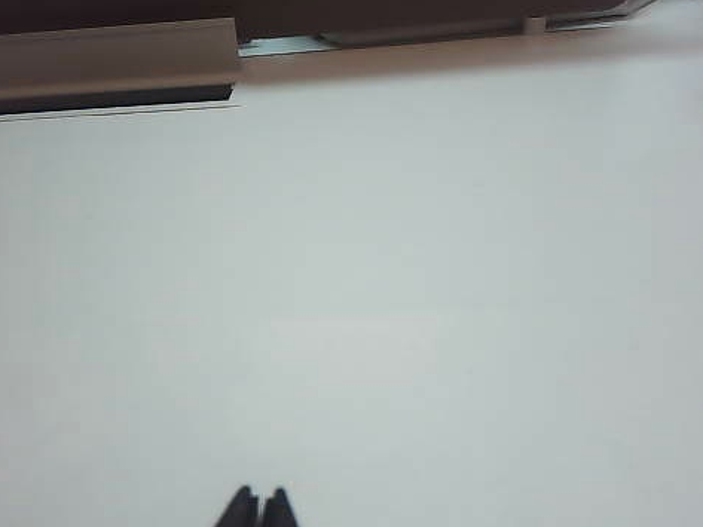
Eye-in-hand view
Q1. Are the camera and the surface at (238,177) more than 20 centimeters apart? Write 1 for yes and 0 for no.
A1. 1

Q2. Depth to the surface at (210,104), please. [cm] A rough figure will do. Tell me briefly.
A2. Maybe 64 centimeters.

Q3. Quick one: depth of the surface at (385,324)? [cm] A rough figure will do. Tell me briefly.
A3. 35 centimeters.

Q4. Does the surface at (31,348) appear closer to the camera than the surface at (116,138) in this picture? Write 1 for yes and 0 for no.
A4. 1

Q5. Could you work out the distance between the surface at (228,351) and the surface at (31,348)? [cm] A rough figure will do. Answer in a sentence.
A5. It's about 11 centimeters.

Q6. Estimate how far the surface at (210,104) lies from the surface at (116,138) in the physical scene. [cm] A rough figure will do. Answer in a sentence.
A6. They're about 10 centimeters apart.

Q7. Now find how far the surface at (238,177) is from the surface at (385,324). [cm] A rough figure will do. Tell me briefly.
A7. Somewhere around 21 centimeters.

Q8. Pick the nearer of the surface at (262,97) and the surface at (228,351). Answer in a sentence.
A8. The nearer one is the surface at (228,351).

